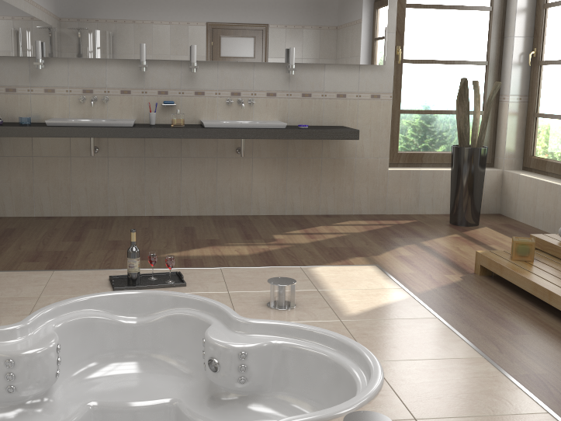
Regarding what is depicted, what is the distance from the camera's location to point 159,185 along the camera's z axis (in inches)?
227

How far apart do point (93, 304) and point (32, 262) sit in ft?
2.92

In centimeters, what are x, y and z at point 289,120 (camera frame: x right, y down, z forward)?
(8, -77, 587)

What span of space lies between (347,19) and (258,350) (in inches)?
136

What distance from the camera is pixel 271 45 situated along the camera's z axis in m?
5.64

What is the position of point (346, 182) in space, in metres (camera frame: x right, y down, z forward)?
(0.58, -0.24, 6.05)

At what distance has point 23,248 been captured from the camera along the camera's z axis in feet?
15.0

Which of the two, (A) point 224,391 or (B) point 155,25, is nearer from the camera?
(A) point 224,391

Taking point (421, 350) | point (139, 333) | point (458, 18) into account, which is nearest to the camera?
point (421, 350)

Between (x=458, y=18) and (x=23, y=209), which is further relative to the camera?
(x=458, y=18)

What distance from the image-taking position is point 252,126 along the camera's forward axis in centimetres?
542

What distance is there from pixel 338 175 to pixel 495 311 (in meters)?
2.66

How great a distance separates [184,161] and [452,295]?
2771 millimetres

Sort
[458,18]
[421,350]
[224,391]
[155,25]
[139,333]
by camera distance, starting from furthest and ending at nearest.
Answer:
[458,18], [155,25], [139,333], [224,391], [421,350]

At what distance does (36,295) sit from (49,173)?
7.32ft

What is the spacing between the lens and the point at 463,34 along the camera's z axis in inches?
244

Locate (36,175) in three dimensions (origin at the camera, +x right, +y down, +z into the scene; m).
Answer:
(-2.01, -0.28, 5.59)

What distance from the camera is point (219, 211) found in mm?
5911

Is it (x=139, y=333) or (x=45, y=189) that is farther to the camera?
(x=45, y=189)

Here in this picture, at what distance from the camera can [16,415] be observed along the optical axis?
306cm

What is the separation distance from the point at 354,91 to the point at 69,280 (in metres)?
3.09

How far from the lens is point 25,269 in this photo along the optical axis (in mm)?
4091

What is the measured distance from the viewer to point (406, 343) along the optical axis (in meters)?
3.09
